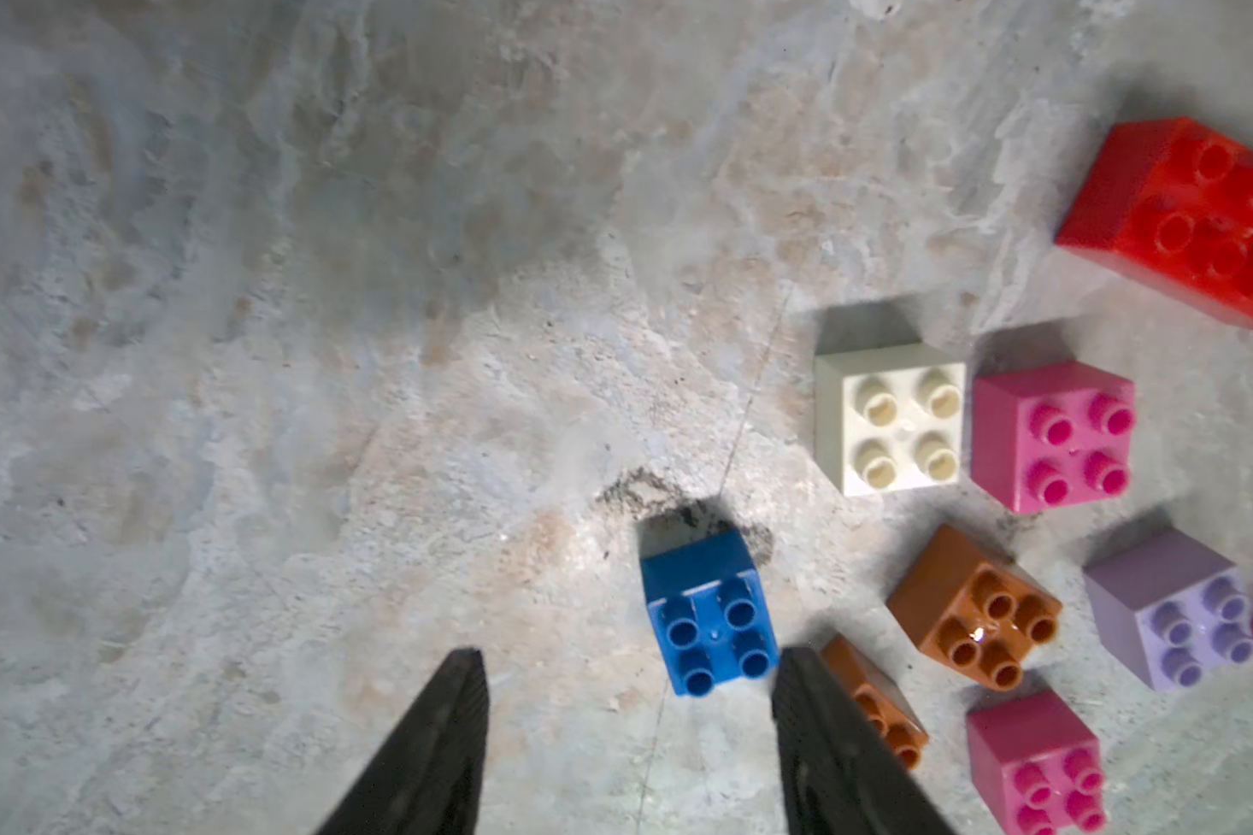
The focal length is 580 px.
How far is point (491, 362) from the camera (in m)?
0.159
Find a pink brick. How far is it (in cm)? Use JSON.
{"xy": [1056, 419], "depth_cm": 15.1}
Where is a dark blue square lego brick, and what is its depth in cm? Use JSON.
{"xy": [702, 590], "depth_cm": 16.0}
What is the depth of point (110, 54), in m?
0.136
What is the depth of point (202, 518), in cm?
16.5
